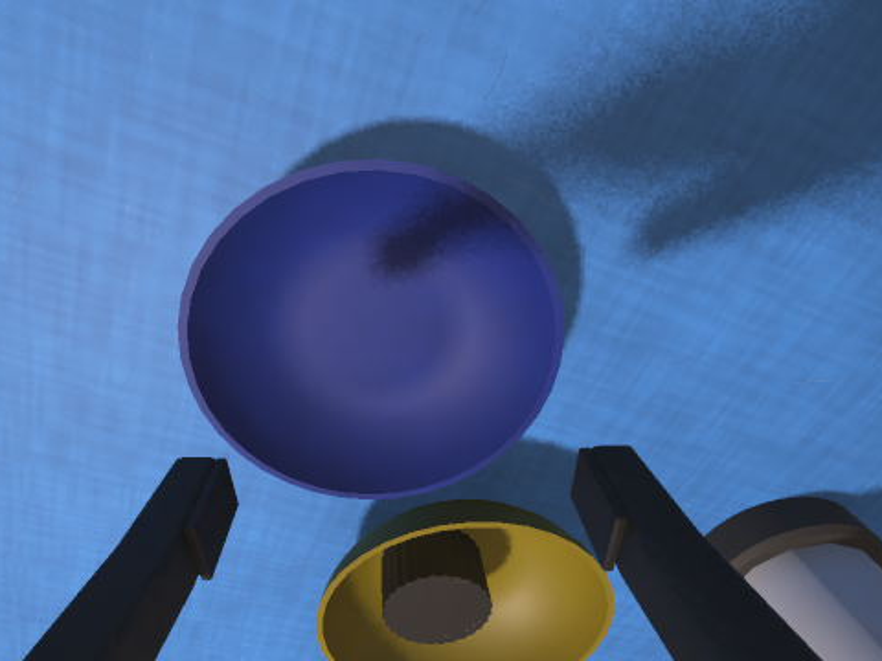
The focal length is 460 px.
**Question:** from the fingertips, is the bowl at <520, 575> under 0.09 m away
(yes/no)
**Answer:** No

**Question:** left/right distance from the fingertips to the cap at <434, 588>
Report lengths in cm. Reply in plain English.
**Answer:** Compared with the fingertips, the cap at <434, 588> sits off to the side by 1.8 cm right.

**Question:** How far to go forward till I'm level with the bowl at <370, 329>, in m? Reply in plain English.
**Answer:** The bowl at <370, 329> lies ahead of the gripper tips, along the gripper axis, by 0.085 m.

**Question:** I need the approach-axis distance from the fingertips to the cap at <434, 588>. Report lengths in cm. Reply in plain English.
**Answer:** The approach-axis offset between the TCP and the cap at <434, 588> is 5.5 cm.

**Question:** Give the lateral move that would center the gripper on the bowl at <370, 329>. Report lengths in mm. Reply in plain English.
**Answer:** Relative to the jaws, the side-to-side position of the bowl at <370, 329> is 10 mm left.

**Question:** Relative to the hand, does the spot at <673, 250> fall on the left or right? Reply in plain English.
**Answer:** To grasp the spot at <673, 250>, the jaws have to slide right.

